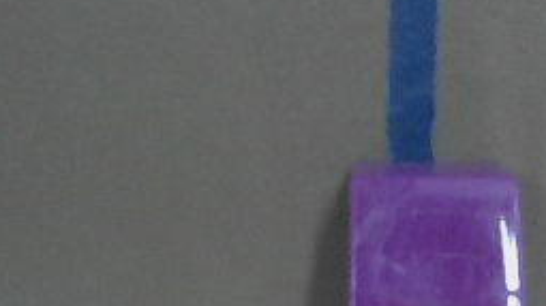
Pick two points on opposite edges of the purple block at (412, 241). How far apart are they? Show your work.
Actual size ≈ 3.1 cm
Opposite edges: (349, 243), (520, 240)
Size in pixels = √((520 − 349)² + (243 − 240)²) = 171 px
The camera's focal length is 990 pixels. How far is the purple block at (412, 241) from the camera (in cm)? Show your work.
Depth = focal length × actual size ÷ size in pixels = 990 × 3.1 ÷ 171 = 17.9 cm
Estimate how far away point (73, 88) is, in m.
0.204
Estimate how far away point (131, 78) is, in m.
0.203
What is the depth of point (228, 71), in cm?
20.3
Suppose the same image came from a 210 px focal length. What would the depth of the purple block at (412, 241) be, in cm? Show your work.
Depth = focal length × actual size ÷ size in pixels = 210 × 3.1 ÷ 171 = 3.8 cm
